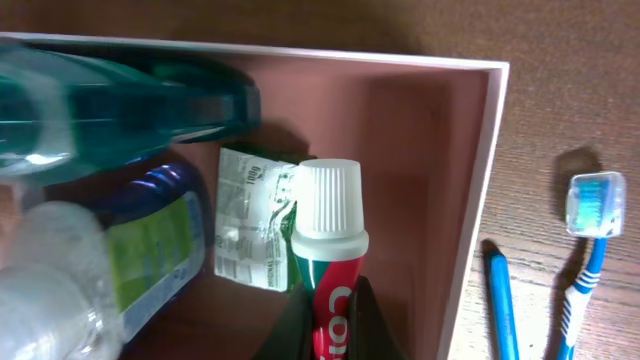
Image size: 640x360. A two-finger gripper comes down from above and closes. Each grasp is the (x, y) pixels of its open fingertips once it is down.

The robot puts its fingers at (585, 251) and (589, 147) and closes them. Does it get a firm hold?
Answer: Yes

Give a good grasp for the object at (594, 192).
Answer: [[543, 203], [631, 198]]

